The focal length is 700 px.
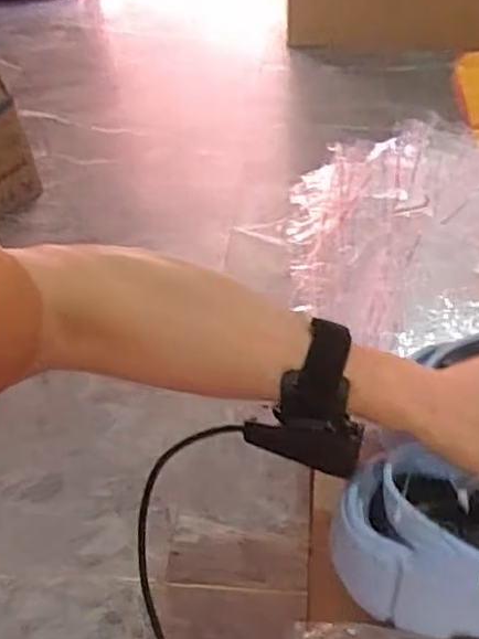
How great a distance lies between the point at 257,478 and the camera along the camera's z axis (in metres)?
1.341

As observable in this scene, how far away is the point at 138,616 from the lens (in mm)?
1160

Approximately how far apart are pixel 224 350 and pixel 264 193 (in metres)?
1.835

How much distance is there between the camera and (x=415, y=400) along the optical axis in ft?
1.227

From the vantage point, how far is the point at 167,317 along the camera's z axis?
0.369 meters

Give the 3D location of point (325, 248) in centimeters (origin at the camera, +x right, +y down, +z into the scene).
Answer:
(7.6, -5.6, 63.2)

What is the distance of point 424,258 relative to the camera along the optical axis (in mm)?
607

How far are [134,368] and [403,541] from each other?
0.174 metres

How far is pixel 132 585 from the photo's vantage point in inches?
47.43

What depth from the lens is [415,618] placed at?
379 millimetres

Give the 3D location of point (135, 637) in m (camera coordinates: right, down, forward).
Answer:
(-0.181, 0.550, 1.134)

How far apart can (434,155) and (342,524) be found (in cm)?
45.2

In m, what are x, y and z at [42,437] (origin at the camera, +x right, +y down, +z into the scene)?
(-0.405, 0.252, 1.446)

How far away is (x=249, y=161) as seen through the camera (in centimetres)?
218.9

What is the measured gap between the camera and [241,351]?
14.67 inches
